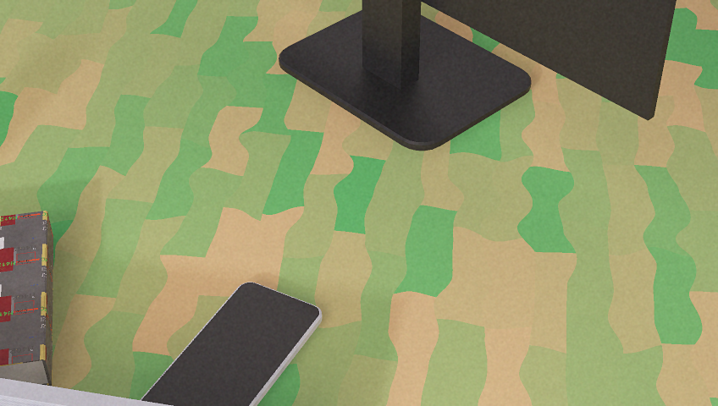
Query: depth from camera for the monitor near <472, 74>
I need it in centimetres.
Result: 117.3 cm.
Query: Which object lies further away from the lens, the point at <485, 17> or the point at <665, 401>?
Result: The point at <485, 17>.
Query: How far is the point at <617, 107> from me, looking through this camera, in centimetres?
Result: 114.5 cm.
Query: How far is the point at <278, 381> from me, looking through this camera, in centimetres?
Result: 88.2 cm.
